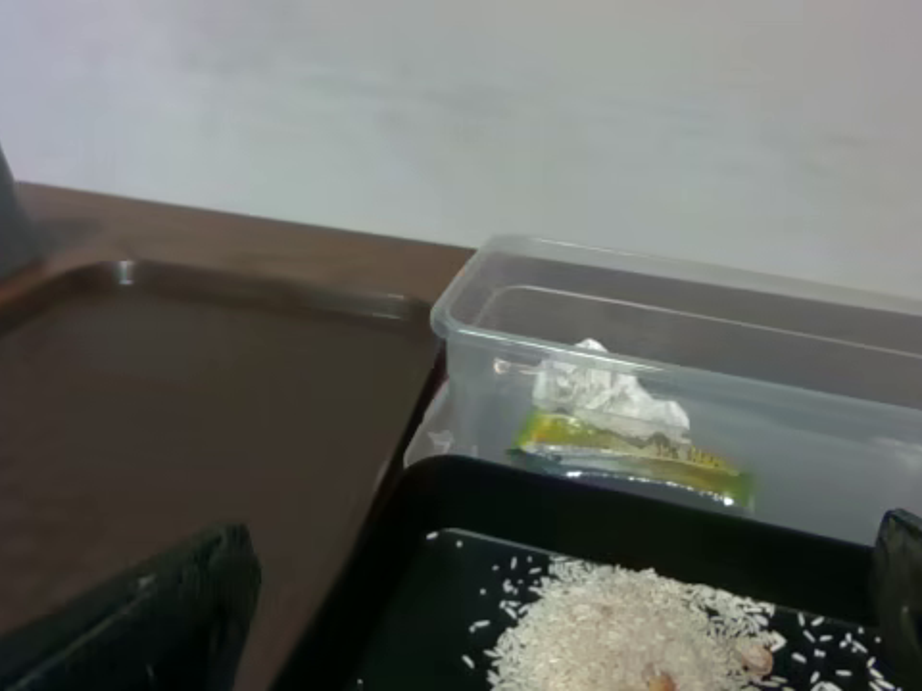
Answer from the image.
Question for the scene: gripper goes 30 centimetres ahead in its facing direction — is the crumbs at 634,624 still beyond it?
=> No
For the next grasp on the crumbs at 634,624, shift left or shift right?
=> Right
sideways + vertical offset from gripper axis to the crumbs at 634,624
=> Right 3.6 centimetres; down 15.5 centimetres
